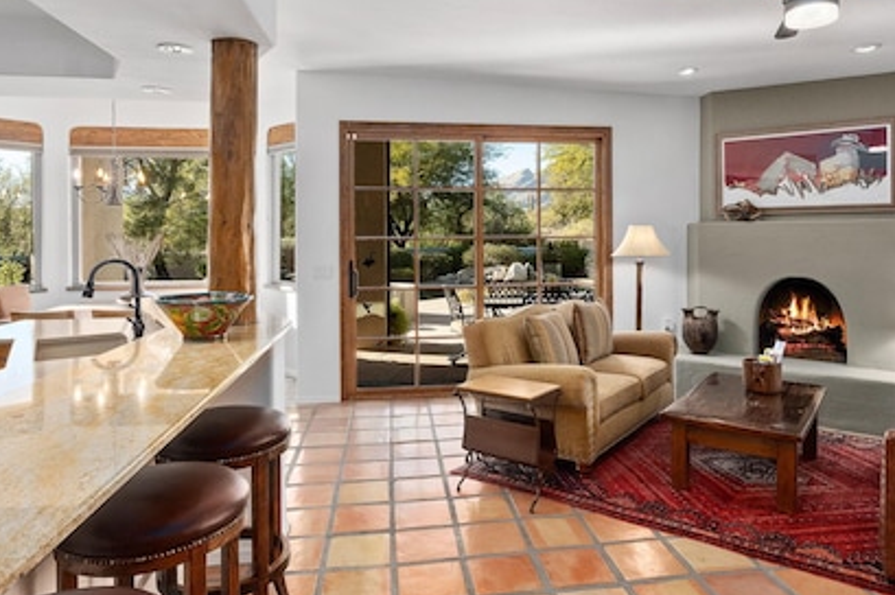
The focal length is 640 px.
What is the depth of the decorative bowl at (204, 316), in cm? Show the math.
Edges: (155, 301), (251, 301)
Physical size: about 37.1 cm
Size in the image = 251 - 155 = 96 px
Distance = focal length * physical size / size in the image = 640 * 37.1 / 96 = 247.3 cm
